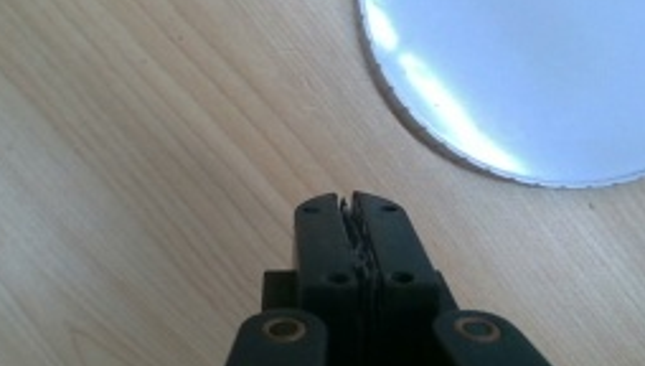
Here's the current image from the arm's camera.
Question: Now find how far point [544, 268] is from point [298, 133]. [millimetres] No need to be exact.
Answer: 118 mm.

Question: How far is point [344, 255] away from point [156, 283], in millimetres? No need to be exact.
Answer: 168 mm.

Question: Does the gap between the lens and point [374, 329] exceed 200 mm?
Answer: No.

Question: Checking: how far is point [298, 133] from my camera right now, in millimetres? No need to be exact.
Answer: 234 mm.

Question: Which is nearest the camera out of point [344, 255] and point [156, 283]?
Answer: Point [344, 255].

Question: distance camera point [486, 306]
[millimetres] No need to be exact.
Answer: 236 mm.

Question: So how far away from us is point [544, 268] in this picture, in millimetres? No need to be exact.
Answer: 234 mm.

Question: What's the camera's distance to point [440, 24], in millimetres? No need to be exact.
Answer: 219 mm.

